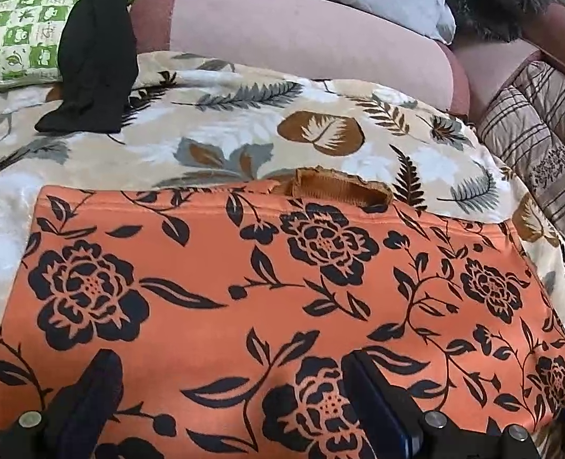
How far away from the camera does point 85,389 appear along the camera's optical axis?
0.229ft

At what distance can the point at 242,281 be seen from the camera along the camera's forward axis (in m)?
0.20

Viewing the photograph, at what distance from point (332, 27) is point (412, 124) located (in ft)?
0.82

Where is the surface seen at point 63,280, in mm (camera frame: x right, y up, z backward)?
(-129, -28, -157)

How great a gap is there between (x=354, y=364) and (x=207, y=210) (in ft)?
0.55

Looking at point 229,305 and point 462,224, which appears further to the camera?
point 462,224

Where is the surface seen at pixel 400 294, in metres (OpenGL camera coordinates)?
(0.089, -0.045, -0.225)

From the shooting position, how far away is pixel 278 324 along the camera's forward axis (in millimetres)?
177

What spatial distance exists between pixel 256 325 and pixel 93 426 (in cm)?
11.2

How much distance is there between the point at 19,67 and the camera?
12.25 inches

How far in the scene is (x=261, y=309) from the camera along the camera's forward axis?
182 mm

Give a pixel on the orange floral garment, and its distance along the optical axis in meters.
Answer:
(284, 304), 0.190 meters

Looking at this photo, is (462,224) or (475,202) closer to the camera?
(462,224)

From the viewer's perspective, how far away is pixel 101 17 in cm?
36.2

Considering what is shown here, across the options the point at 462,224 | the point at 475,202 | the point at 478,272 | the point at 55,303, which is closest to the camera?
the point at 55,303

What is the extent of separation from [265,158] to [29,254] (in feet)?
0.88

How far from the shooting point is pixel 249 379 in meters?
0.15

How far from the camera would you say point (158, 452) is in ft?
0.35
